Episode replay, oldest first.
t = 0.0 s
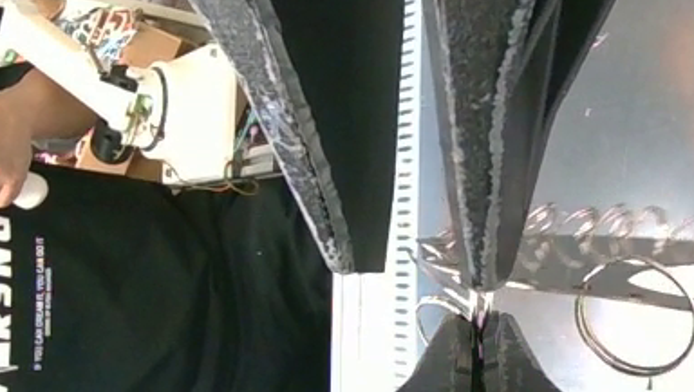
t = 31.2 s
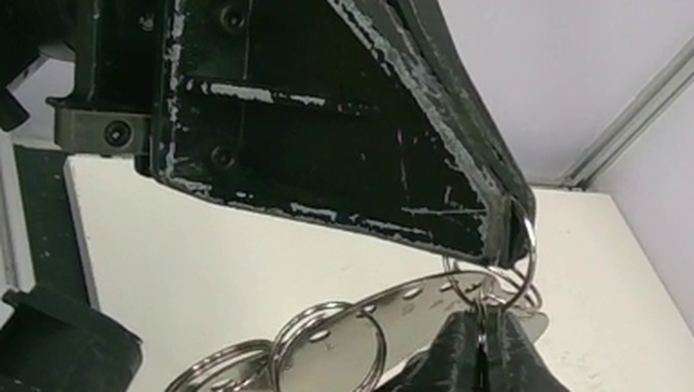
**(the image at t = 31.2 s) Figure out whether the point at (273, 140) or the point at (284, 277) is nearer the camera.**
The point at (273, 140)

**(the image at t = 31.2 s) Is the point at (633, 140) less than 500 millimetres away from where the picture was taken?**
No

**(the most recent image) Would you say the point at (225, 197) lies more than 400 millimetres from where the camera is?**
No

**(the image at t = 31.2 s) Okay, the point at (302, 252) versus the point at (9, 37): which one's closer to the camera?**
The point at (9, 37)

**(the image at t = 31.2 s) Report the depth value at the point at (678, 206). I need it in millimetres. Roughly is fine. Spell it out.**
Nine hundred fifty-two millimetres

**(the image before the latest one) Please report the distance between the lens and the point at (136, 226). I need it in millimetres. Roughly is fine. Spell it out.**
One thousand forty-nine millimetres

